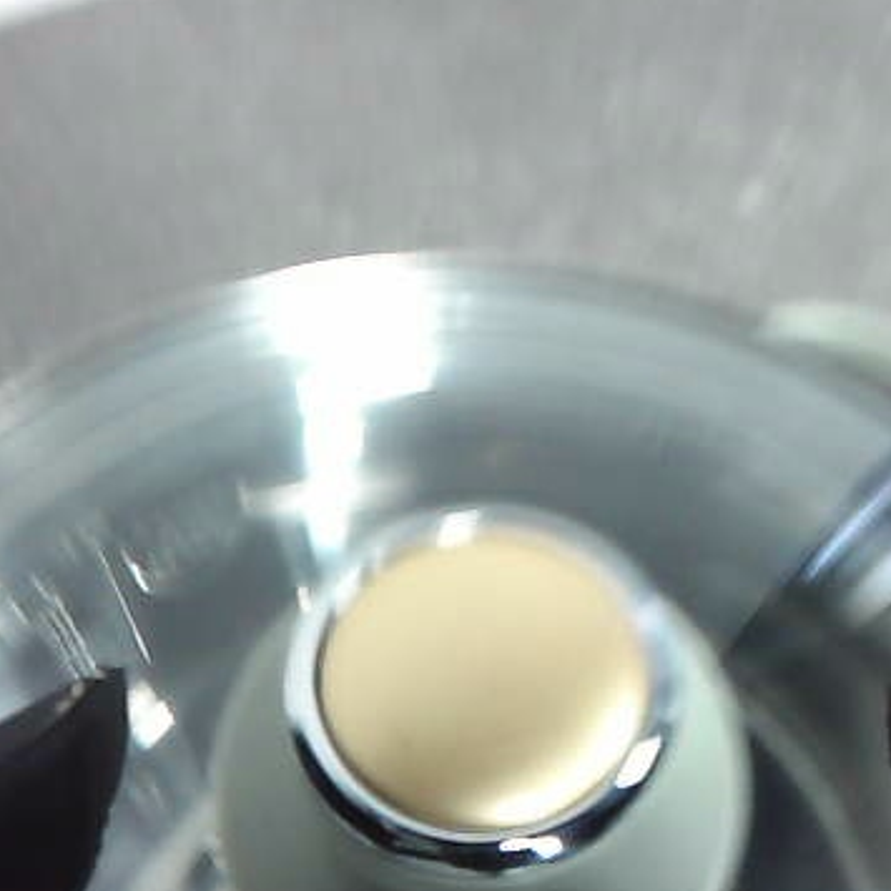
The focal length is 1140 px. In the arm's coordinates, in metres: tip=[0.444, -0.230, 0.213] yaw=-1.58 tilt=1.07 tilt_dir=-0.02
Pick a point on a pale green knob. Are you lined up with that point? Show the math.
Pale green knob: pixel (478, 771)
Going straight down, the gripper lands at: (514, 712)
Gap right in the picture ≈ -0.004 m
Gap up in the picture ≈ -0.007 m
Picture right, in the arm's axes = (cos(yaw), sin(yaw)) = (cos(-1.58), sin(-1.58)) = (-0.009, -1.000)
Picture up, in the arm's axes = (-sin(yaw), cos(yaw)) = (1.000, -0.009)
Move = gap right · picture right + gap up · picture up = -0.004 · (-0.009, -1.000) + (-0.007) · (1.000, -0.009) = (-0.007, 0.004) m
Goal = tip + move = (0.444, -0.230) + (-0.007, 0.004) = (0.437, -0.226) m
Length of the move = √((-0.007)² + 0.004²) = 0.008 m
Lined up (within 0.02 m)? 0.008 < 0.02, so yes
